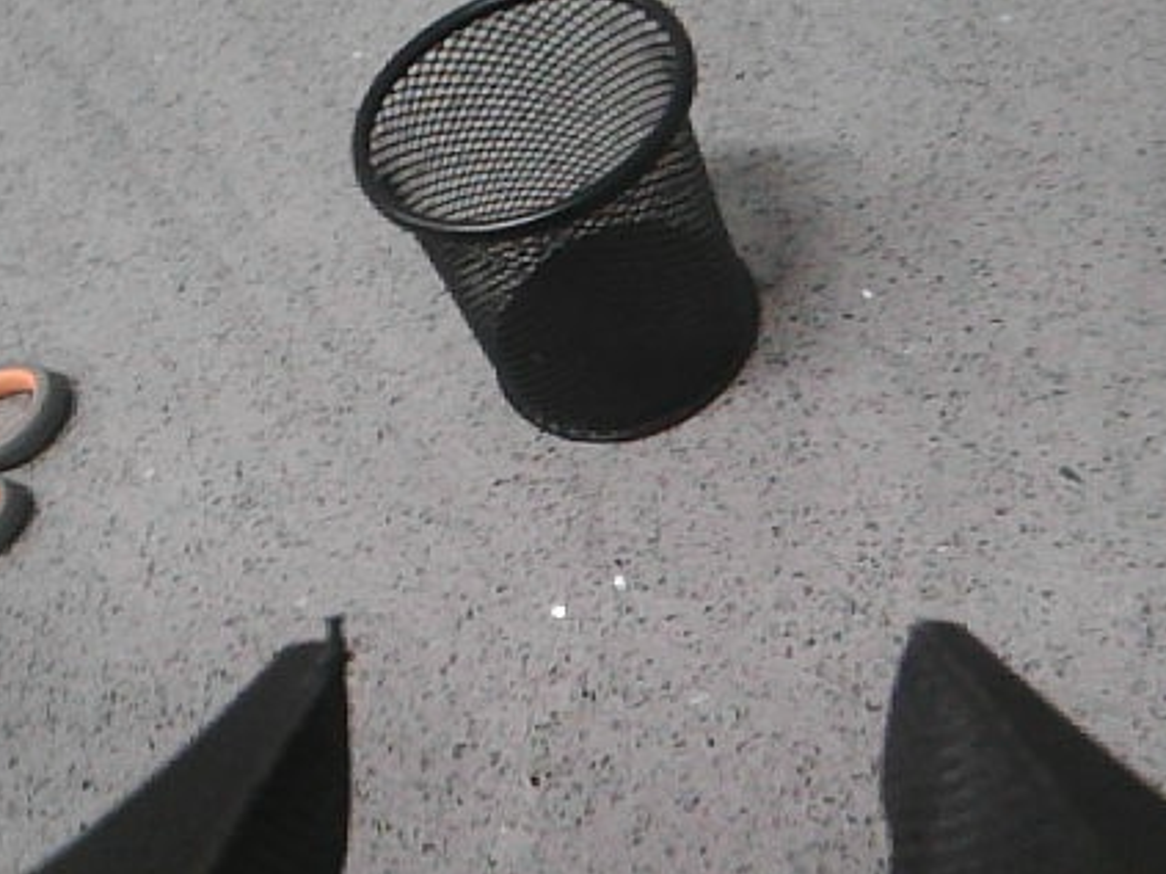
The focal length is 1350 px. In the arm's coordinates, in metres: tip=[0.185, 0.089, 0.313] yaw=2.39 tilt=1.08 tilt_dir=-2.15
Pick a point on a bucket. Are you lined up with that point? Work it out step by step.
Bucket: at (566, 216)
Going straight down, the gripper lands: below the image
Gap right in the image ≈ -0.042 m
Gap up in the image ≈ 0.171 m
Image right, in the arm's axes = (cos(yaw), sin(yaw)) = (cos(2.39), sin(2.39)) = (-0.731, 0.683)
Image up, in the arm's axes = (-sin(yaw), cos(yaw)) = (-0.683, -0.731)
Move = gap right × image right + gap up × image up = -0.042 × (-0.731, 0.683) + 0.171 × (-0.683, -0.731) = (-0.086, -0.154) m
Goal = tip + move = (0.185, 0.089) + (-0.086, -0.154) = (0.099, -0.065) m
Length of the move = √((-0.086)² + (-0.154)²) = 0.176 m
Lined up (within 0.02 m)? 0.176 ≥ 0.02, so no
